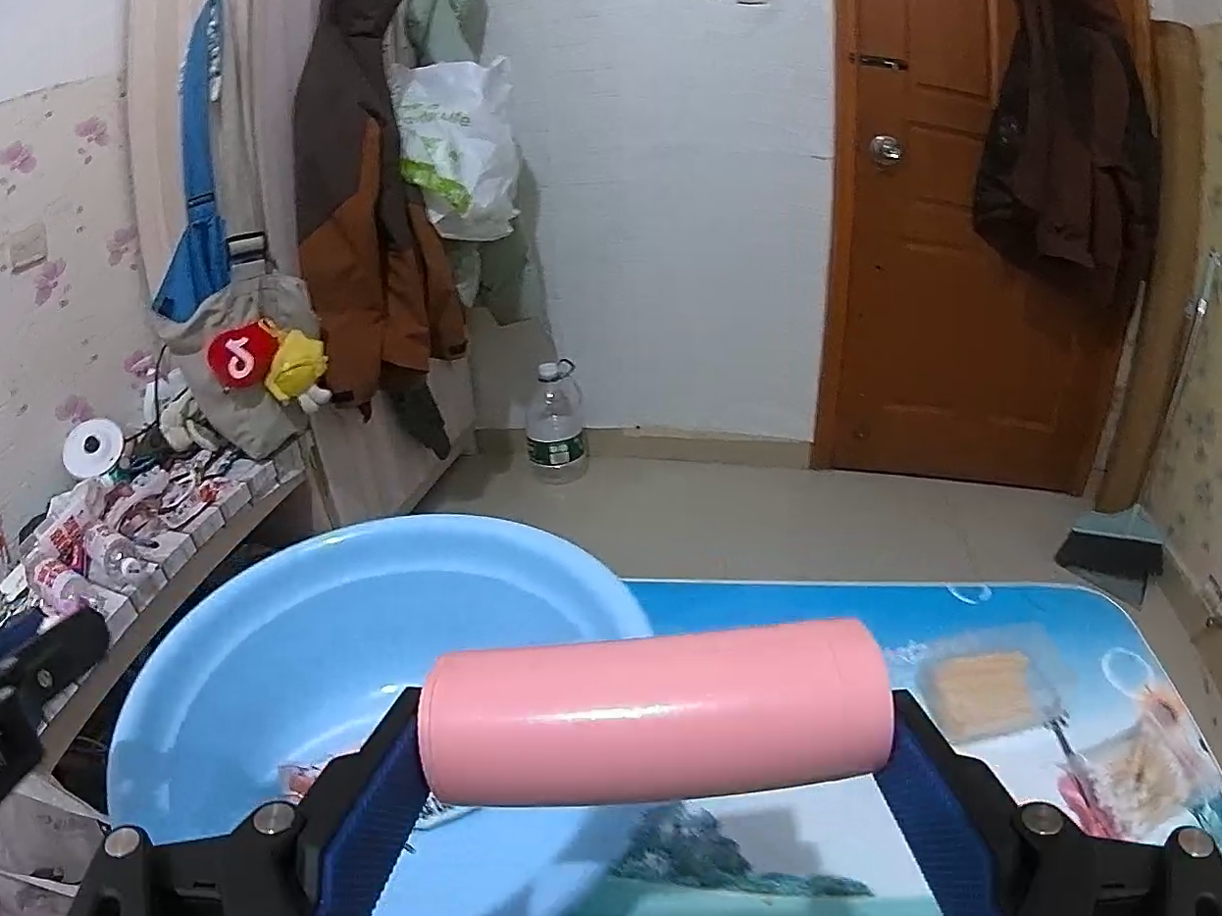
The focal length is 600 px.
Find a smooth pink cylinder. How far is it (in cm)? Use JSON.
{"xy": [655, 714], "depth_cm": 9.6}
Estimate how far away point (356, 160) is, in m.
0.696
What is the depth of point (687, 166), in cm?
120.0
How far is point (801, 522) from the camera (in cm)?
138.3
